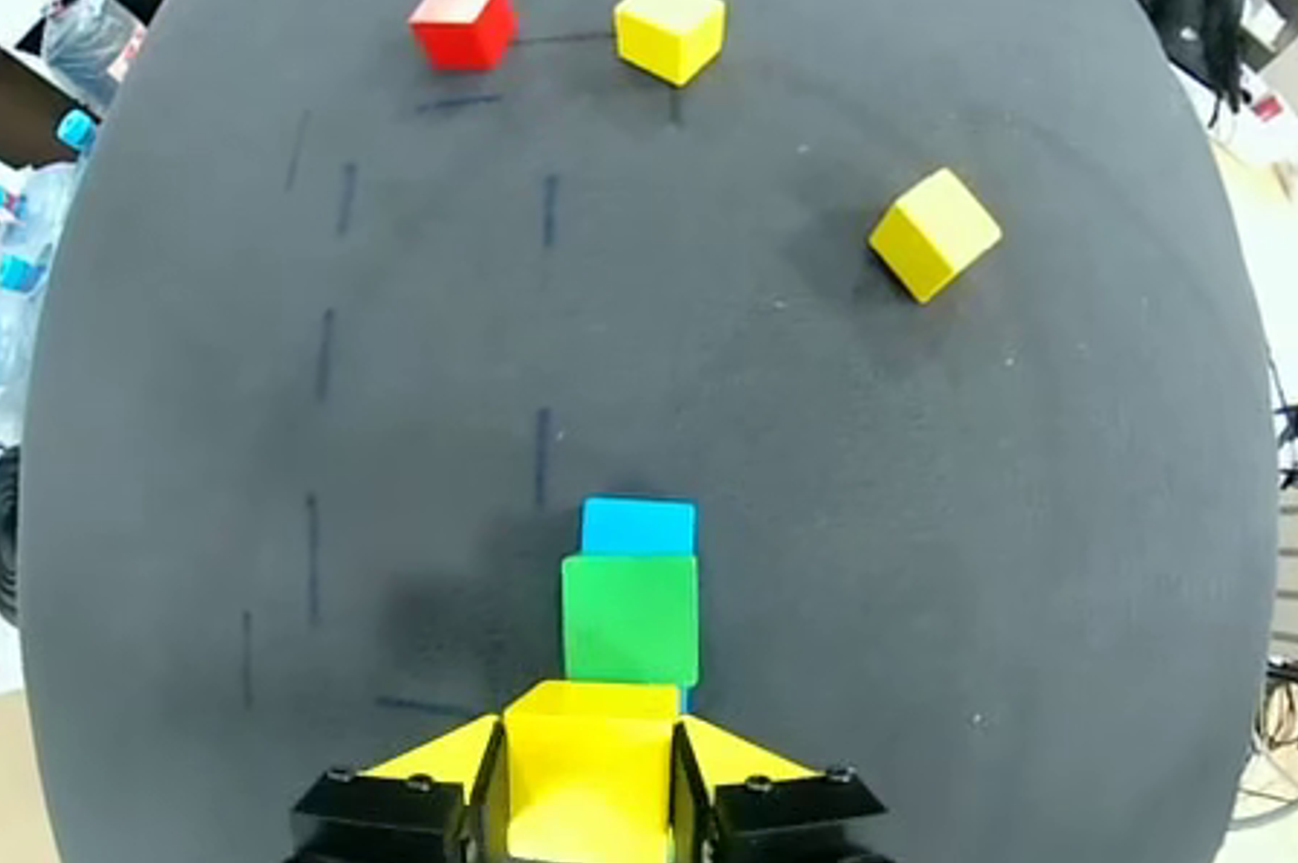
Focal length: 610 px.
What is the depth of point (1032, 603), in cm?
17.6
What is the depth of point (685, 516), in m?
0.162
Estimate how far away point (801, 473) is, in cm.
18.8
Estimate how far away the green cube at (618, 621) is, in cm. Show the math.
True size ≈ 2.9 cm
Edge pixels: (563, 621), (696, 621)
Size in the image = 696 - 563 = 133 px
Distance from the camera = focal length · true size / size in the image = 610 · 2.9 / 133 = 13.3 cm
